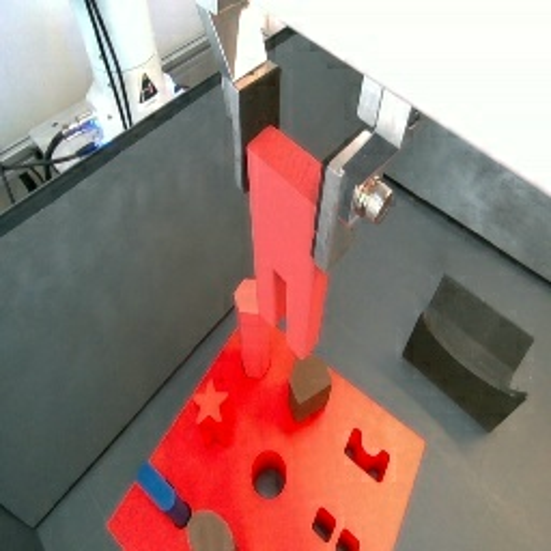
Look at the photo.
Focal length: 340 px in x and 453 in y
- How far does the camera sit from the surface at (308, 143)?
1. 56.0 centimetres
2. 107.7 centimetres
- 1
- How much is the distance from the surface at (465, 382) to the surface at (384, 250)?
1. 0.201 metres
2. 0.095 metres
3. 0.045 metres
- 1
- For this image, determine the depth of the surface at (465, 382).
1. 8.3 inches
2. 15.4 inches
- 2
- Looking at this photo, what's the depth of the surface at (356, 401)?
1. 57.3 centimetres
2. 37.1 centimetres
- 2
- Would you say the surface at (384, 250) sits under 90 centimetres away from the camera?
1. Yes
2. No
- 1
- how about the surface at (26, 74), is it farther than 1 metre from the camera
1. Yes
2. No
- 2
